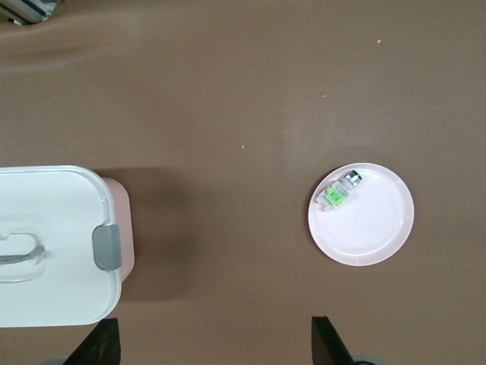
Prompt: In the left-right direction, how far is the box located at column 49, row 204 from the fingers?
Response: Probably 25.6 centimetres left.

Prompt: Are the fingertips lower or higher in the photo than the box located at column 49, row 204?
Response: The fingertips are lower in the photo.

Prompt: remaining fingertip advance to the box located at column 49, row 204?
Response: Approx. 30.8 centimetres.

